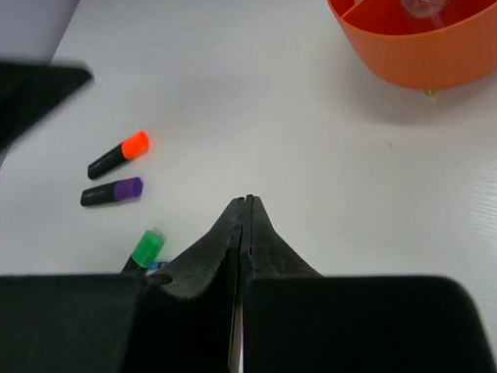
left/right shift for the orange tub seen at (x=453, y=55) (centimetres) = right: 14
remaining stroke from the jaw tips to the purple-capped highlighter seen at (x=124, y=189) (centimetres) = 19
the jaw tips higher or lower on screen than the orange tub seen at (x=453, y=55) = lower
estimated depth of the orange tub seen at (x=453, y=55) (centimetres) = 26
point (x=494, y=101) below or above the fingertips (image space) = above
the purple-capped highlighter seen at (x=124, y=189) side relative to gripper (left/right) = left
